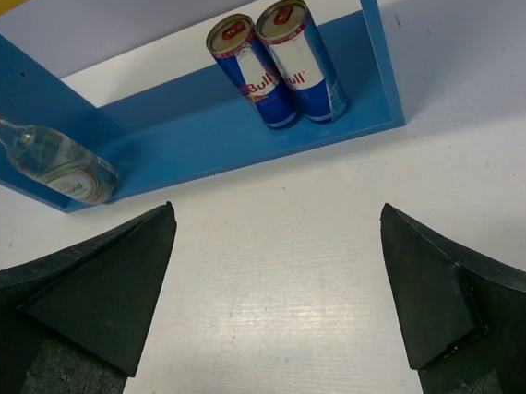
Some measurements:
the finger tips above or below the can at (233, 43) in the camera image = below
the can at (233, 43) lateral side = left
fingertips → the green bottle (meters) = 0.403
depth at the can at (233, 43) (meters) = 0.334
